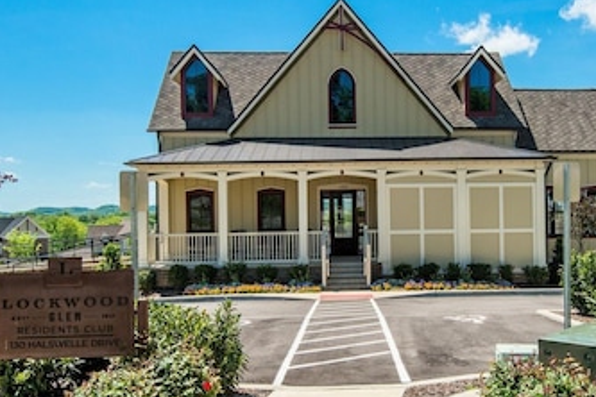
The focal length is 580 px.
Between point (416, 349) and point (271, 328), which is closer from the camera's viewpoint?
point (416, 349)

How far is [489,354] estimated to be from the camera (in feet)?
30.1

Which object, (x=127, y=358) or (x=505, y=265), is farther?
(x=505, y=265)

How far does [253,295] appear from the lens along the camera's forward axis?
691 inches

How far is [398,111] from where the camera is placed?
22315 millimetres

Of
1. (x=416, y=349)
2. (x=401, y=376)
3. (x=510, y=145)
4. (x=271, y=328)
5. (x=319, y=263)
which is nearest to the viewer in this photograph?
(x=401, y=376)

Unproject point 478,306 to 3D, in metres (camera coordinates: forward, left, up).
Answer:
(14.26, -4.65, -2.78)

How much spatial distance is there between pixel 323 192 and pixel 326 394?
1510cm

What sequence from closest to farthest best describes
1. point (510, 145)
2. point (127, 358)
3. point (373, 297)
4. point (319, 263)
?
point (127, 358) < point (373, 297) < point (319, 263) < point (510, 145)

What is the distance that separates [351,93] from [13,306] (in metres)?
17.7

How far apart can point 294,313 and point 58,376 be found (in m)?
7.70

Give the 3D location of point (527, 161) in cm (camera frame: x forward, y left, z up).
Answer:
(1865, -772, 124)

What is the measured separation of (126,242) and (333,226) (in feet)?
92.4

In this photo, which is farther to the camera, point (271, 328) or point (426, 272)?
point (426, 272)

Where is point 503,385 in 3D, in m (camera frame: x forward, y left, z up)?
(5.10, -1.91, -1.74)

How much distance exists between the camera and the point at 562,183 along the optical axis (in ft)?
26.1

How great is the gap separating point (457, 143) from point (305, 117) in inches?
234

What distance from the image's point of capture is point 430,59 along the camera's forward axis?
26.2 m

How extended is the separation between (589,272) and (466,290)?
16.1 ft

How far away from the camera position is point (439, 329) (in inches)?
449

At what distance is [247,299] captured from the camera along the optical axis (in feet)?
56.2

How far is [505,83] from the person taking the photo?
24.8 metres

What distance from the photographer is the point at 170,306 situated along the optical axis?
8.32m
